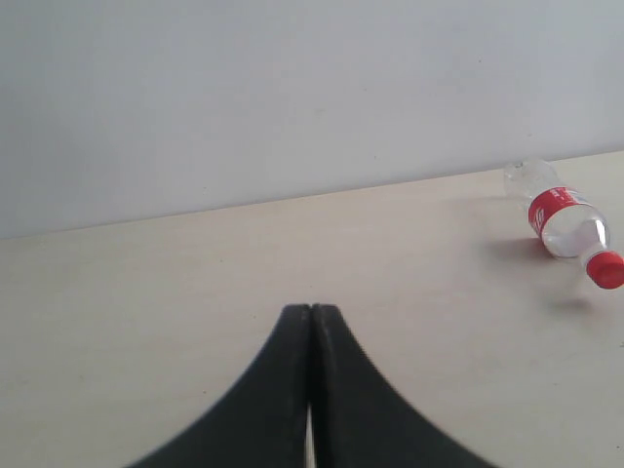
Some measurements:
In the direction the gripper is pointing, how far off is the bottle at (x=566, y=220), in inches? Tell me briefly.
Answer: Roughly 13.7 inches.
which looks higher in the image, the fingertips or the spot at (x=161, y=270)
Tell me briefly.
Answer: In the image, the spot at (x=161, y=270) appears higher than the fingertips.
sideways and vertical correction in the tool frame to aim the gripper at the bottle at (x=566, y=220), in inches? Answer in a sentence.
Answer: It's 10.0 inches right and 4.1 inches down.
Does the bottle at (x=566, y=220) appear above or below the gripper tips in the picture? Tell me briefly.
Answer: In the picture, the bottle at (x=566, y=220) is above the gripper tips.
